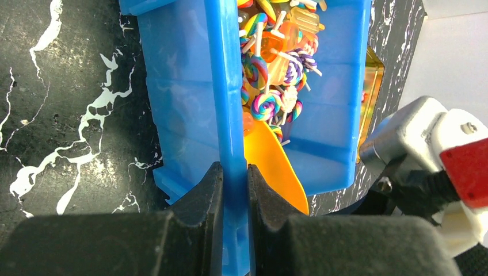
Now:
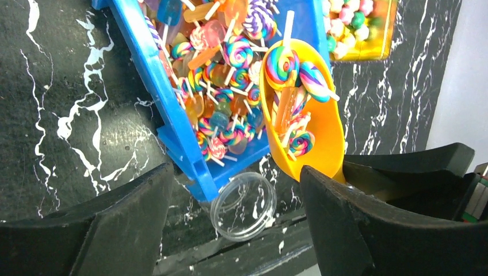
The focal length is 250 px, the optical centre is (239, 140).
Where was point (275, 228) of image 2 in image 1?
out of view
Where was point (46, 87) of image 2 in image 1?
[25, 122]
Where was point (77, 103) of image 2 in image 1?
[57, 151]
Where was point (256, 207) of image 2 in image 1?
out of view
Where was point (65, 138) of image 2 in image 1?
[19, 196]
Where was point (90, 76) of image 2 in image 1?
[89, 121]
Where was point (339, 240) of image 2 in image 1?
on the gripper
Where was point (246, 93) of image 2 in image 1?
hidden
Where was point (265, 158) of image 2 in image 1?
hidden
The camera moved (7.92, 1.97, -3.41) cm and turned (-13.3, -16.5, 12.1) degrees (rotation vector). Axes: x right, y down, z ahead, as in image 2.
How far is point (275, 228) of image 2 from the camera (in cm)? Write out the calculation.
In image 1: out of view, so can't triangulate
Depth ≈ 42.2 cm
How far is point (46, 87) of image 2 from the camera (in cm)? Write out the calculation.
In image 1: (25, 122)
Lens distortion: small
Without the rotation = (25, 122) rotated by (13.3, 16.5, -12.1) degrees = (119, 103)
Shift in x = 119 - 46 = 73 px
Pixels from centre = 119 - 239 = -120 px
Depth = (focal length × move right - pixels from centre × move ahead) / shift = (250 × 7.92 - (-120) × (-3.41)) / 73 = (1980 - 409.2) / 73 = 1570.8 / 73 = 21.5 cm
